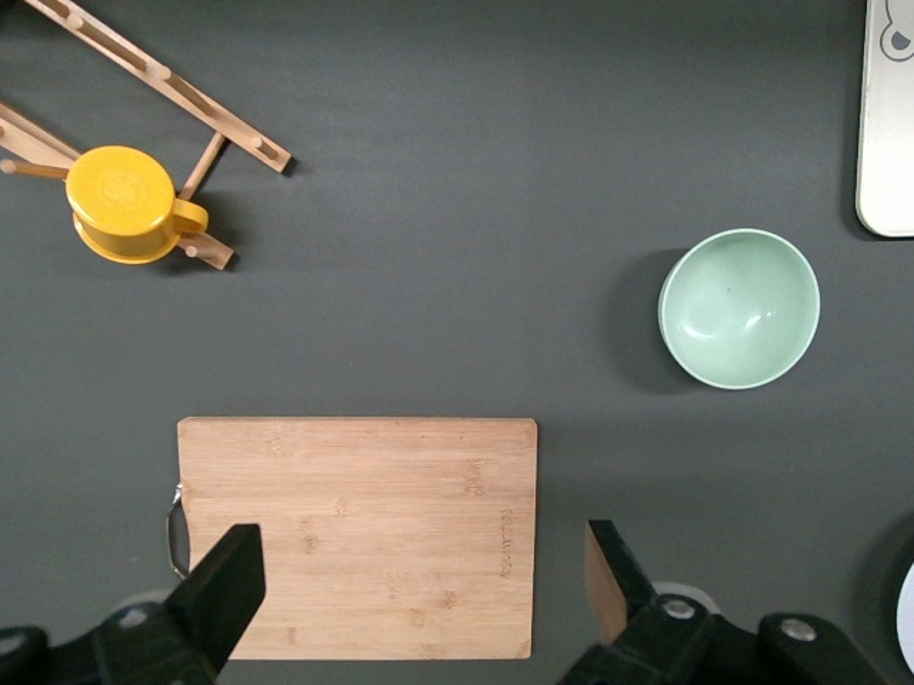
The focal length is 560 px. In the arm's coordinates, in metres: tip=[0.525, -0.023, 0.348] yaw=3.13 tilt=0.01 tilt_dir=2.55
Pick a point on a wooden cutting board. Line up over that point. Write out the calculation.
Wooden cutting board: pixel (394, 521)
Where the gripper would land: (448, 380)
Offset right in the image ~ -0.053 m
Offset up in the image ~ -0.132 m
Image right, in the arm's axes = (cos(yaw), sin(yaw)) = (cos(3.13), sin(3.13)) = (-1.000, 0.012)
Image up, in the arm's axes = (-sin(yaw), cos(yaw)) = (-0.012, -1.000)
Move = offset right * image right + offset up * image up = -0.053 * (-1.000, 0.012) + (-0.132) * (-0.012, -1.000) = (0.055, 0.131) m
Goal = tip + move = (0.525, -0.023) + (0.055, 0.131) = (0.580, 0.108) m
Distance to move = sqrt(0.055**2 + 0.131**2) = 0.142 m
Already lined up (within 0.02 m)? 0.142 >= 0.02, so no
